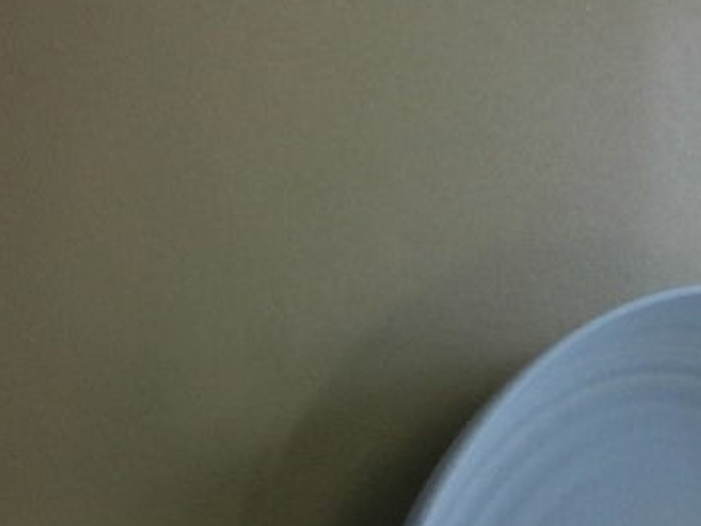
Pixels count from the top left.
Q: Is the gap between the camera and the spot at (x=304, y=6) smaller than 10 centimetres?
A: No.
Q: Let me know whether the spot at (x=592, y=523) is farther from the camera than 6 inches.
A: Yes.
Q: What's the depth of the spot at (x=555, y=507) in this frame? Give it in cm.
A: Estimated at 23.3 centimetres.
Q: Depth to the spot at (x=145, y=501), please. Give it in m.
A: I'd say 0.190 metres.
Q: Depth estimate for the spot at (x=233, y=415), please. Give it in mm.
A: It's roughly 201 millimetres from the lens.
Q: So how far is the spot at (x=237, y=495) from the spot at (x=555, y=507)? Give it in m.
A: Straight line: 0.084 metres.
